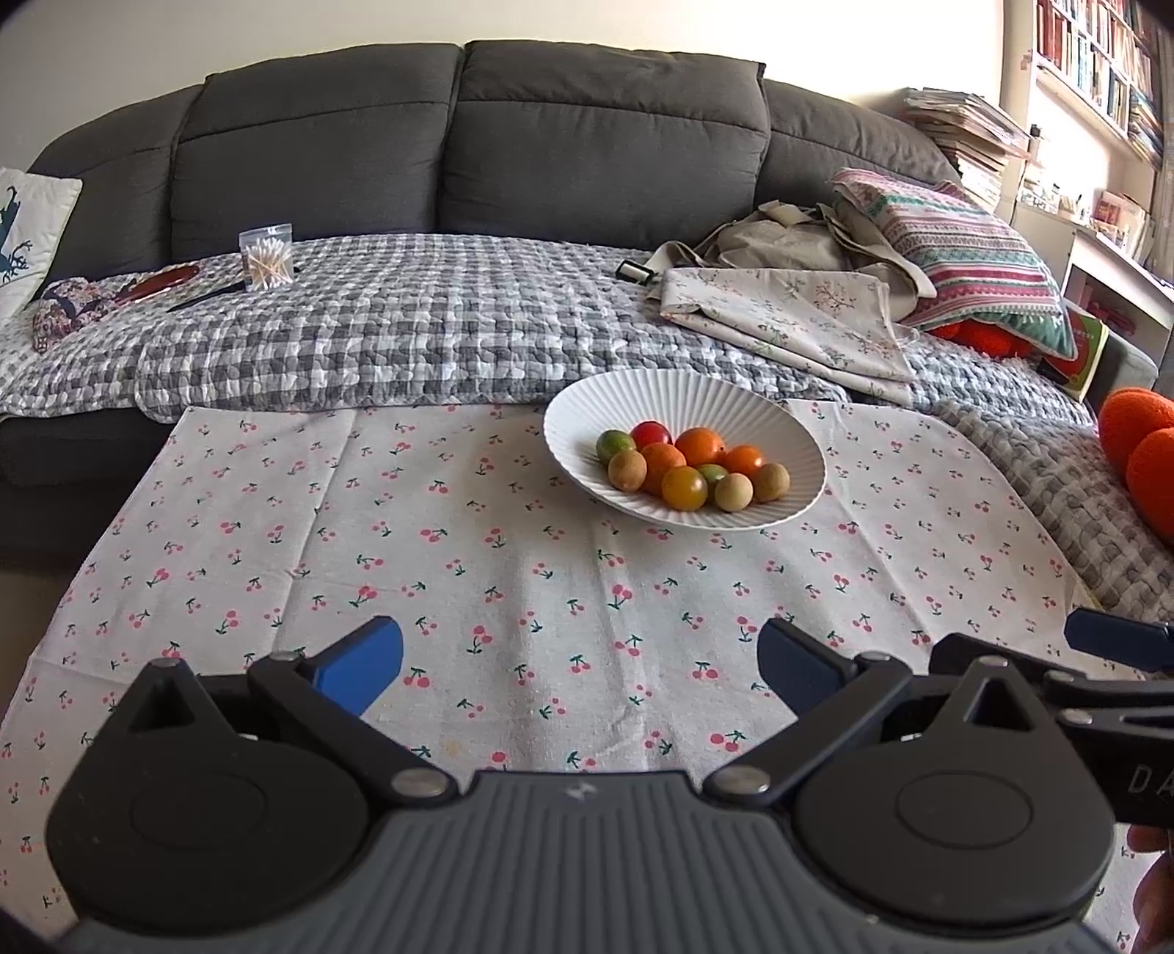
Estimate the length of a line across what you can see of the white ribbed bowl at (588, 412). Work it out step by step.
Physical span ≈ 21.2 cm
Opposite edges: (547, 408), (822, 496)
Apparent span = √((822 - 547)² + (496 - 408)²) = 289 px
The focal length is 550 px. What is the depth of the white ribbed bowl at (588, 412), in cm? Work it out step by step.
Depth = focal length × physical span / apparent span = 550 × 21.2 / 289 = 40.3 cm
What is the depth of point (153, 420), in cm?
42.7
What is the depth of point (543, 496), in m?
0.388
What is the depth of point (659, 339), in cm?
52.6
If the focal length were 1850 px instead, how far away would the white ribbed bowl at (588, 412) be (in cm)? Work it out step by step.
Depth = focal length × physical span / apparent span = 1850 × 21.2 / 289 = 135.7 cm
